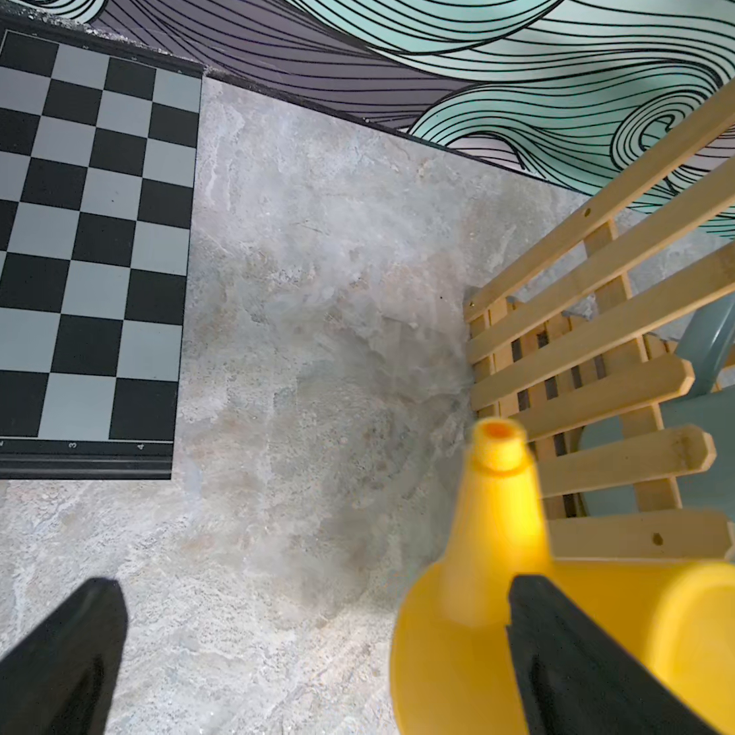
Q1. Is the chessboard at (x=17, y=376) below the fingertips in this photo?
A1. no

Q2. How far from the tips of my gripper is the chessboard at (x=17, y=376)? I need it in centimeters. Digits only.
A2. 23

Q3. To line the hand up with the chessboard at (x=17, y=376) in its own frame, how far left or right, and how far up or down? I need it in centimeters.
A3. 17 left and 4 down

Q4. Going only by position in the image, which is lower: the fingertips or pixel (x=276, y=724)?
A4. pixel (x=276, y=724)

